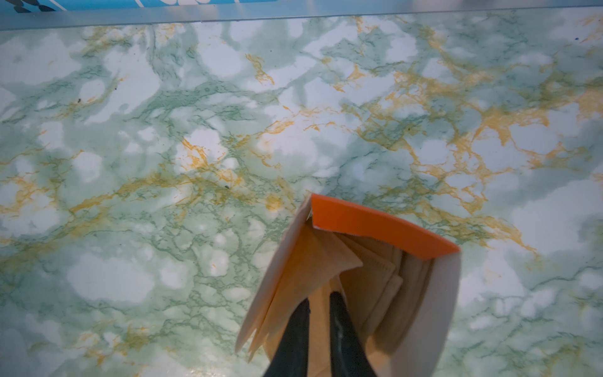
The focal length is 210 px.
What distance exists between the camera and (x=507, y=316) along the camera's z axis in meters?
0.164

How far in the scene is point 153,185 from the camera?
20.0 cm

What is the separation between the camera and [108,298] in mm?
188

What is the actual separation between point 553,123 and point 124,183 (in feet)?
1.296

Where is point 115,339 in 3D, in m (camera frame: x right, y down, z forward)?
(-0.178, 0.128, 0.183)

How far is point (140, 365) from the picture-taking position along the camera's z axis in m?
0.179

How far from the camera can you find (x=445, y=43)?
0.199 m

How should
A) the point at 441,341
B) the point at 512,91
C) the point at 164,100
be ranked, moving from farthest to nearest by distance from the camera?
the point at 164,100 > the point at 512,91 > the point at 441,341

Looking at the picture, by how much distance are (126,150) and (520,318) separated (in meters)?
0.373

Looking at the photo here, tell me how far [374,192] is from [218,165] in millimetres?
146

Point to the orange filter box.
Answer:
(375, 225)

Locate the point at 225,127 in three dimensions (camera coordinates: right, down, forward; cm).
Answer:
(-9.0, -5.1, 20.3)

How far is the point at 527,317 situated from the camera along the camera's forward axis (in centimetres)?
16.3

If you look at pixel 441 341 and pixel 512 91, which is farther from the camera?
pixel 512 91

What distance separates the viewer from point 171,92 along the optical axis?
0.212 m

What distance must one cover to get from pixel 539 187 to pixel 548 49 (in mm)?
122

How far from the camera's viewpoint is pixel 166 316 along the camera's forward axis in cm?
18.3

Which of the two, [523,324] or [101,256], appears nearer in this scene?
[523,324]
